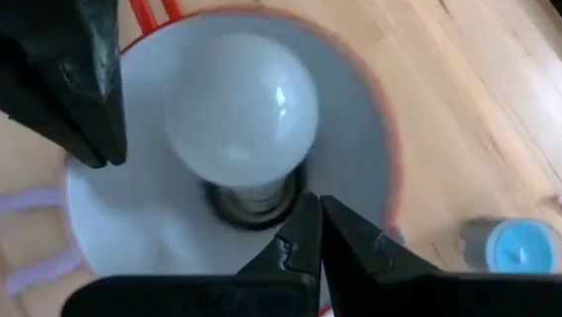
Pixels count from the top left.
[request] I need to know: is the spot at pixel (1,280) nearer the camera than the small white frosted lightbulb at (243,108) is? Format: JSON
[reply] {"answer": false}
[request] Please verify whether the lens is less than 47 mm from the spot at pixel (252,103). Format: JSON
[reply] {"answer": false}
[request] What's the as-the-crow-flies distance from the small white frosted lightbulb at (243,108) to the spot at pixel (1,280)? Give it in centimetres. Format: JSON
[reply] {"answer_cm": 25}
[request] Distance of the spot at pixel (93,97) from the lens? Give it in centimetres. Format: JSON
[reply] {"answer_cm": 9}
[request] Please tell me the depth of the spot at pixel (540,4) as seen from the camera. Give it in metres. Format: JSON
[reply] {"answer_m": 0.27}
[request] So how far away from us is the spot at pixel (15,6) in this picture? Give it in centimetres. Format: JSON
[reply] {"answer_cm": 7}
